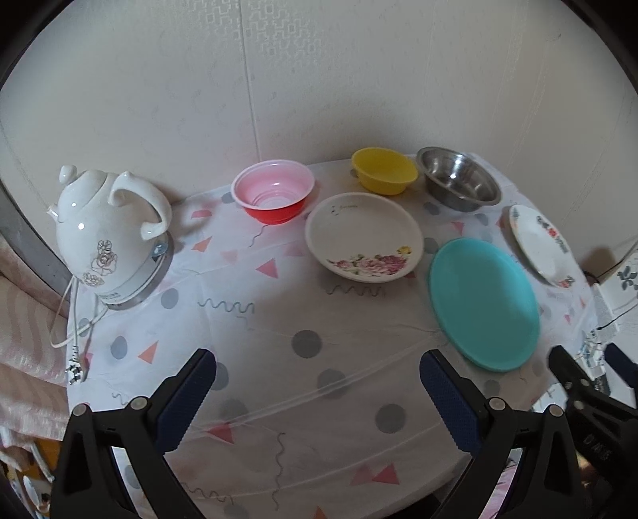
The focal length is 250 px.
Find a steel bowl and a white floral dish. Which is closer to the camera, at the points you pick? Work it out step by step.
Steel bowl: at (457, 183), depth ≈ 46.4 cm
White floral dish: at (364, 236), depth ≈ 37.7 cm
Comparison: 37.7 < 46.4
Answer: white floral dish
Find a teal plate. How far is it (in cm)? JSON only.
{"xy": [483, 304], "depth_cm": 30.6}
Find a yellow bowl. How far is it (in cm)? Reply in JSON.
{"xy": [384, 170], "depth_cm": 46.1}
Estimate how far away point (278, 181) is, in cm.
41.1
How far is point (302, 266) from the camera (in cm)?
34.9
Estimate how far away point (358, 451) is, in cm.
21.5
